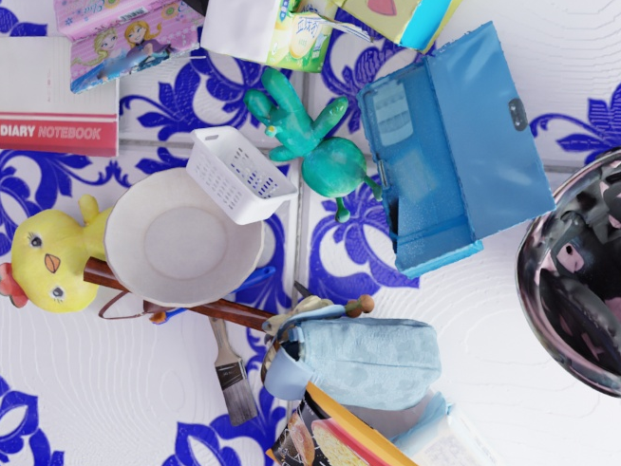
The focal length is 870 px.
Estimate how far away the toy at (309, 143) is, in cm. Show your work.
Edge pixels: (273, 68), (342, 222)
True size across the line of sight ~ 19.1 cm
Size in pixels = sqrt((342 - 273)**2 + (222 - 68)**2) = 169 px
Depth = focal length * true size / size in pixels = 870 * 19.1 / 169 = 98.3 cm
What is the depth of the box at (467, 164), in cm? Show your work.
Edge pixels: (412, 63), (480, 251)
True size across the line of sight ~ 20.5 cm
Size in pixels = sqrt((480 - 412)**2 + (251 - 63)**2) = 200 px
Depth = focal length * true size / size in pixels = 870 * 20.5 / 200 = 89.2 cm
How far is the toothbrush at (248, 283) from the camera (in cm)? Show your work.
Edge pixels: (152, 321), (275, 268)
True size across the line of sight ~ 16.6 cm
Size in pixels = sqrt((275 - 152)**2 + (321 - 268)**2) = 134 px
Depth = focal length * true size / size in pixels = 870 * 16.6 / 134 = 107.8 cm
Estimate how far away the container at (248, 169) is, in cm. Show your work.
Edge pixels: (193, 130), (273, 213)
True size across the line of sight ~ 13.4 cm
Size in pixels = sqrt((273 - 193)**2 + (213 - 130)**2) = 115 px
Depth = focal length * true size / size in pixels = 870 * 13.4 / 115 = 101.4 cm
